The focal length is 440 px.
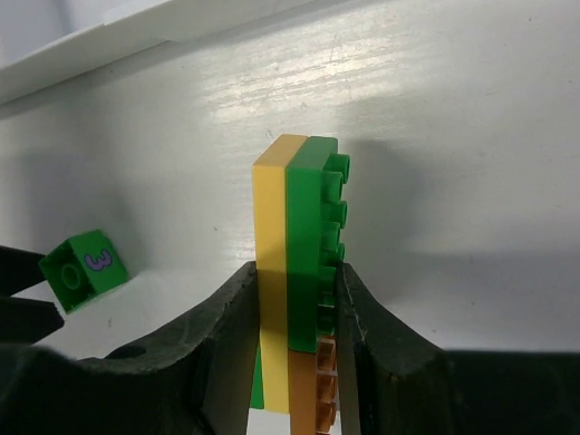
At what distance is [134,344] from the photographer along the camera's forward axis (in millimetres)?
83

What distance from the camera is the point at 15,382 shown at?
3.4 cm

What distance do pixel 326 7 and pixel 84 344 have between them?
23.5 cm

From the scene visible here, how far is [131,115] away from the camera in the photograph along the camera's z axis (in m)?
0.21

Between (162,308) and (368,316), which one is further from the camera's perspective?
(162,308)

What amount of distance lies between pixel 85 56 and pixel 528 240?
188mm

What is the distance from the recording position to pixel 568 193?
0.451ft

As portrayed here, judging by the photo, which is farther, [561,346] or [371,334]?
[561,346]

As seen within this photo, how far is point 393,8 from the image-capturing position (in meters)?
0.15

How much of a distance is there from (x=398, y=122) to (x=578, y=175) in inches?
2.42

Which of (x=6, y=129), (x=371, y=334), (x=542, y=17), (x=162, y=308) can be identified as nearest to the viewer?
(x=371, y=334)

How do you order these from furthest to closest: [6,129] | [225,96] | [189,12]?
[6,129], [225,96], [189,12]

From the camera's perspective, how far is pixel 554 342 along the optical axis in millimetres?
150

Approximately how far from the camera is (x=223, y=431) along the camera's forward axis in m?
0.09

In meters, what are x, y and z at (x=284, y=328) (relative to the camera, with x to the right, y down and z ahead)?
(-0.001, 0.036, 0.142)

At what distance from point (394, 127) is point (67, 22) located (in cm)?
16.3

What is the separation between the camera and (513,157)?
14.3 cm

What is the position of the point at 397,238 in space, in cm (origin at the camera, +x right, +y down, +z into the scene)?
(4.2, 0.8, 16.7)

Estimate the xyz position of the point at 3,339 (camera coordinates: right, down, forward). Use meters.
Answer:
(-0.117, 0.050, 0.184)

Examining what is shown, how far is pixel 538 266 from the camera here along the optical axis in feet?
0.48

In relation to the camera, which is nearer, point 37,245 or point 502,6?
point 502,6

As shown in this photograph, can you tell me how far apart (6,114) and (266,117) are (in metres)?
0.17
